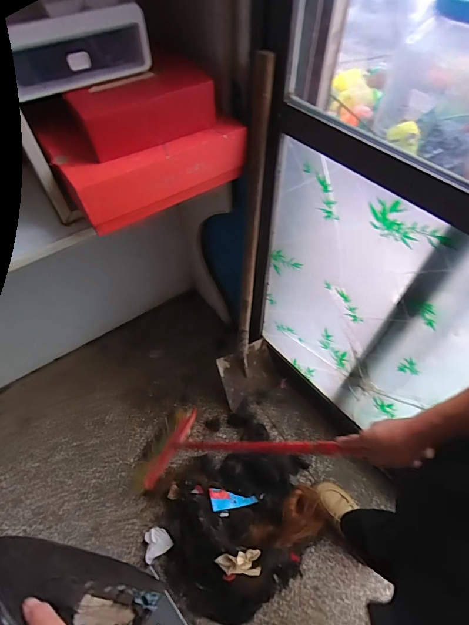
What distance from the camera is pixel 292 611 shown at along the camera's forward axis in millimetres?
872

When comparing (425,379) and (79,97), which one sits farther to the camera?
(425,379)

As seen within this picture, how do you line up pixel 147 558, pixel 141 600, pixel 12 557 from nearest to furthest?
1. pixel 12 557
2. pixel 141 600
3. pixel 147 558

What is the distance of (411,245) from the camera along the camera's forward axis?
55.4cm

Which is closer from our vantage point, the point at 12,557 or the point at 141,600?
the point at 12,557

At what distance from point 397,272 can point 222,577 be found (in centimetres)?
86.3

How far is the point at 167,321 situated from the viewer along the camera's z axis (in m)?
1.347

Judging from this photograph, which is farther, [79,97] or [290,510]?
[290,510]

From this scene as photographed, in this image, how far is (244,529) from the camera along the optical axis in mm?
892

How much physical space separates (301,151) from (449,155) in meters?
0.298

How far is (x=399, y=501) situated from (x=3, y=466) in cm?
121.9

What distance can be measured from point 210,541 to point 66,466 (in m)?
0.542

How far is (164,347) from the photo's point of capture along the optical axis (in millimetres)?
1315

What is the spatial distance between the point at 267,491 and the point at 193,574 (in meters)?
0.283

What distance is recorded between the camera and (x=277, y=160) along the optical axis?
2.229 feet

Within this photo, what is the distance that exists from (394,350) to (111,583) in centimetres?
72.0

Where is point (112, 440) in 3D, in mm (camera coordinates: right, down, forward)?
(-413, 433, 1132)

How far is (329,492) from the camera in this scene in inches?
39.11

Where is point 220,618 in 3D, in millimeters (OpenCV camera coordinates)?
(-37, 789, 861)

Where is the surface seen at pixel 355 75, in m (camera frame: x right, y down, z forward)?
(0.314, -0.613, 0.865)

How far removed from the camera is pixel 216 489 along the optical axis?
0.963m

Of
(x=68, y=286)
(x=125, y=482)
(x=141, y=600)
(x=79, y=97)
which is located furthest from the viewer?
(x=68, y=286)

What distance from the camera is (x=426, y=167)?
46.3cm
